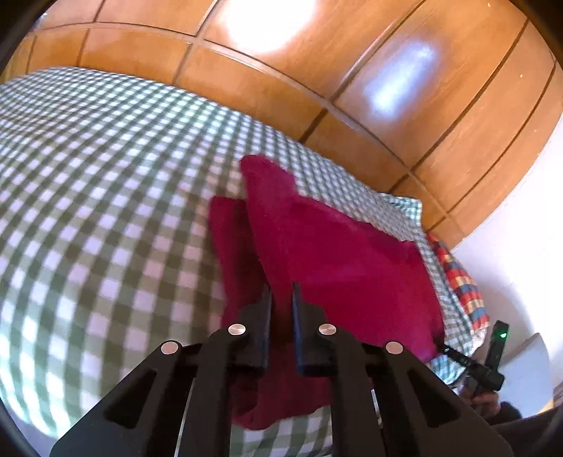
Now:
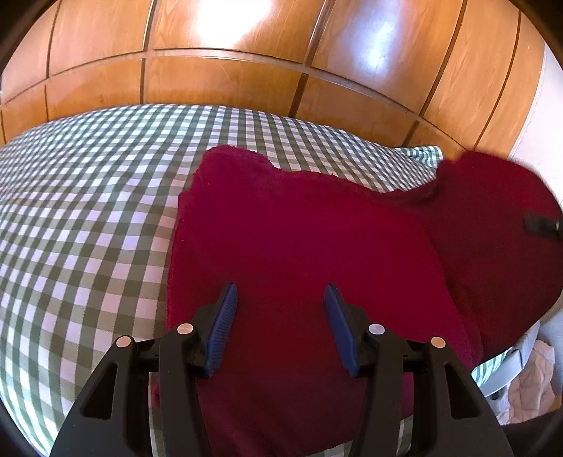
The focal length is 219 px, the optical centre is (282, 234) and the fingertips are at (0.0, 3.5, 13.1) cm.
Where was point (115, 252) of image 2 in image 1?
[155, 226]
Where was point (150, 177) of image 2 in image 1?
[185, 166]
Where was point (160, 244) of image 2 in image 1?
[198, 229]
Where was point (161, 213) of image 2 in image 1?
[197, 203]
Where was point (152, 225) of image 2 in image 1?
[190, 211]
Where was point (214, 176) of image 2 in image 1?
[255, 184]
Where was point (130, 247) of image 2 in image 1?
[170, 225]
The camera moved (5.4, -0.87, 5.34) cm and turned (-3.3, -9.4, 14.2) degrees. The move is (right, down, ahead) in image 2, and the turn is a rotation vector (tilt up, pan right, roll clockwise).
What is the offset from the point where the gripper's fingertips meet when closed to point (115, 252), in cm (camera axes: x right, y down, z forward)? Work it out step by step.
Match in image 1: (155, 226)
Lens distortion: too large to triangulate
Depth by eye ≈ 14.4 cm
Right of the camera ≈ -14.1 cm
Down from the camera ≈ 1.6 cm
From the fingertips = (right, down, depth) - fingertips = (-14.1, 1.6, 14.4) - (0.0, 3.5, 13.1) = (-14.1, -1.9, 1.3) cm
If I closed now, would that point be between the fingertips? no
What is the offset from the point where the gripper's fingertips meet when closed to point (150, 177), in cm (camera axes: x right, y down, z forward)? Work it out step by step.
Match in image 1: (185, 166)
Lens distortion: too large to triangulate
Depth by eye ≈ 21.9 cm
Right of the camera ≈ -15.8 cm
Down from the camera ≈ -6.7 cm
From the fingertips = (right, down, depth) - fingertips = (-15.8, -6.7, 21.9) - (0.0, 3.5, 13.1) = (-15.8, -10.2, 8.8) cm
If I closed now, would that point be between the fingertips? no
